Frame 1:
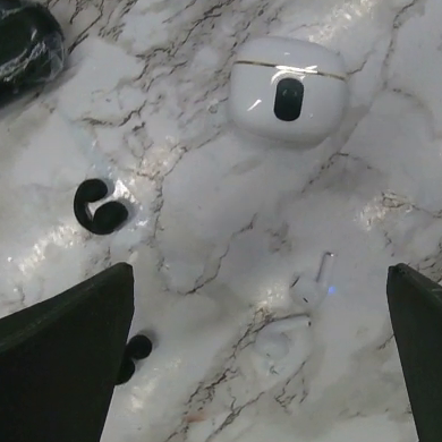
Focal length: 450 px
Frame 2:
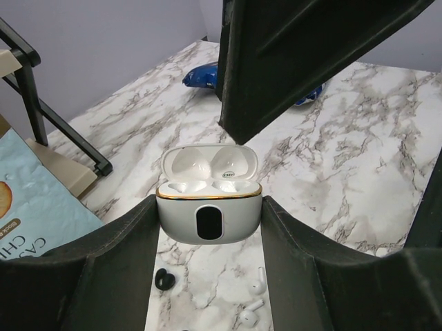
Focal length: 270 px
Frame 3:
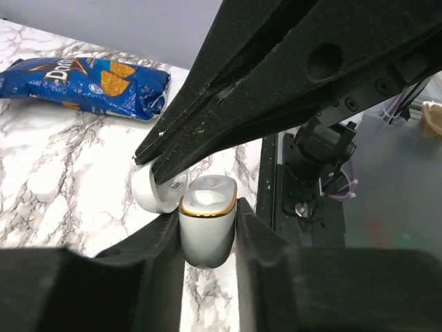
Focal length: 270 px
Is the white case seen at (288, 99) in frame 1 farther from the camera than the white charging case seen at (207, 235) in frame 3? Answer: yes
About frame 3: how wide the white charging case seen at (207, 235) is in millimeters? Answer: 22 millimetres
